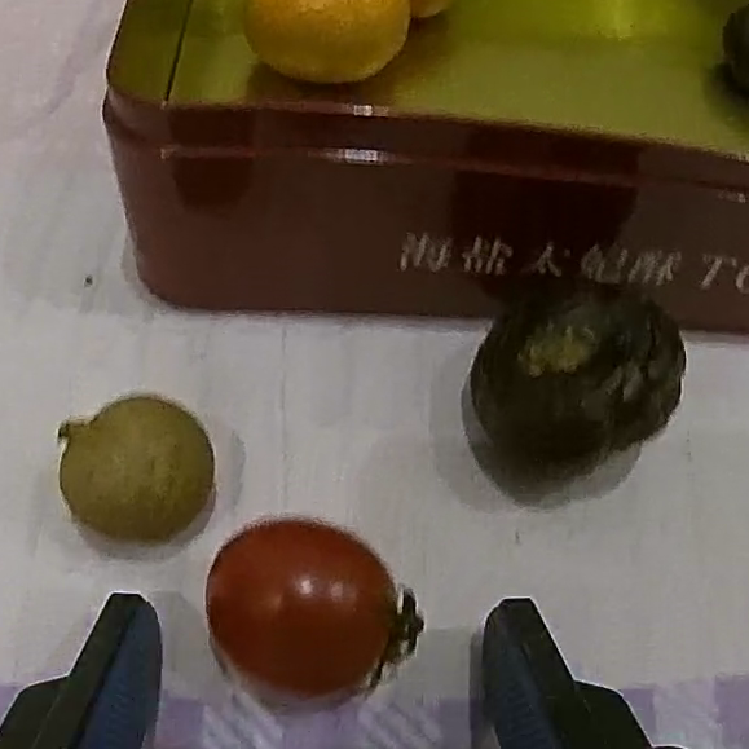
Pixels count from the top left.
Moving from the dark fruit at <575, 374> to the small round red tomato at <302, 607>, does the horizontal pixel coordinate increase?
no

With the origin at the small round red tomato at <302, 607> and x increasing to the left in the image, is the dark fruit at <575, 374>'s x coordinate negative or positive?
negative

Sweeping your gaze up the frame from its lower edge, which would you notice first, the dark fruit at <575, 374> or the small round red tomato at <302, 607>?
the small round red tomato

